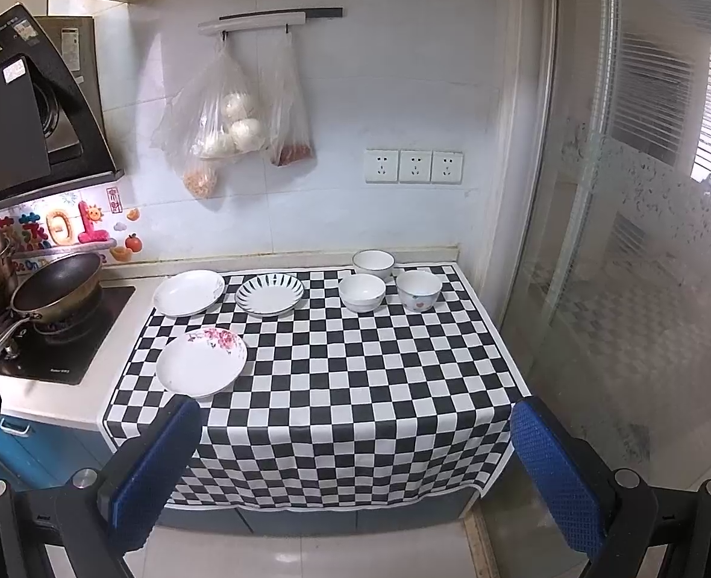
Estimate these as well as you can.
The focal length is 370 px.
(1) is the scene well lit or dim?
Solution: well lit
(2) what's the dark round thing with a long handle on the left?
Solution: It's a frying pan or wok sitting on the stove.
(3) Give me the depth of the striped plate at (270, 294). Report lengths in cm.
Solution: about 94 cm
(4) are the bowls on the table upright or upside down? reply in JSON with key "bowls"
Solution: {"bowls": "upright"}
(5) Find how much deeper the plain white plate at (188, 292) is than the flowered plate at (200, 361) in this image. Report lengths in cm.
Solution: about 21 cm
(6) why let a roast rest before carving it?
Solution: Resting lets the meat hold on to more of its juices when it's cut.
